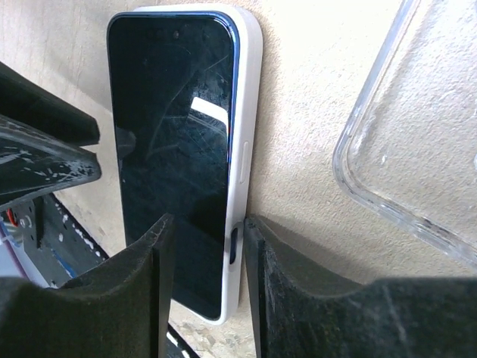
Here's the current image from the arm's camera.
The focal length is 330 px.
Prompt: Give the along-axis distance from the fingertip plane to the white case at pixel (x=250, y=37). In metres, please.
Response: 0.029

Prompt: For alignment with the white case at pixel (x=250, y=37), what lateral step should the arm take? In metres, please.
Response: right by 0.015

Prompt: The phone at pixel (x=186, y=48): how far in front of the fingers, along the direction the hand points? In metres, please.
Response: 0.037

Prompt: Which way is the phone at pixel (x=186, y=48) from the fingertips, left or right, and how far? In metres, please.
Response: left by 0.009

